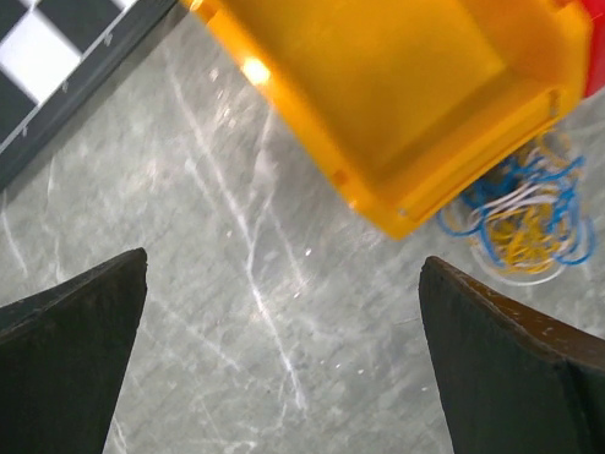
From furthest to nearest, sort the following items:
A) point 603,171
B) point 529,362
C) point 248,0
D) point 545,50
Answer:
point 603,171
point 248,0
point 545,50
point 529,362

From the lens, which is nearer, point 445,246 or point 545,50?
point 545,50

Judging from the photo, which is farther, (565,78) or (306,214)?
(306,214)

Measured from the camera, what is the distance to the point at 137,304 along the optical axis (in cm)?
14.2

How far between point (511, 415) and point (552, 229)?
0.235 metres

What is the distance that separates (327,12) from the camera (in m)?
0.261

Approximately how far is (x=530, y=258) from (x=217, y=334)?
204 millimetres

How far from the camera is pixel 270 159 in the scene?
0.285 meters

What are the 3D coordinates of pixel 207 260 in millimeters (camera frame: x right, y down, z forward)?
(-60, 21, 303)

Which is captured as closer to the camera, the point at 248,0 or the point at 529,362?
the point at 529,362

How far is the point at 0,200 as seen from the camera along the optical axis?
11.68 inches

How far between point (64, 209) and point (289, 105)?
0.178 m

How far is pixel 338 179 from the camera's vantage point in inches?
8.22

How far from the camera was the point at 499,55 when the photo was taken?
0.858 feet

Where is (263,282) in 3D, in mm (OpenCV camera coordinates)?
(-24, 35, 306)

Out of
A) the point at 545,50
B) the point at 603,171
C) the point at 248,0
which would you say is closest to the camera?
the point at 545,50

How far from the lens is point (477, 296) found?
106 mm

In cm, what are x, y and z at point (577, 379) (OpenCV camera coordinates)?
(3.7, 2.1, 6.5)

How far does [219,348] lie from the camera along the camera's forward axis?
1.050ft

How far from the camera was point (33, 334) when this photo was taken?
88 millimetres

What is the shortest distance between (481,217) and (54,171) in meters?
0.261

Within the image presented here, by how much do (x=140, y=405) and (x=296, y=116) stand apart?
0.242 meters

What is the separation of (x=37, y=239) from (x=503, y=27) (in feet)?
0.977
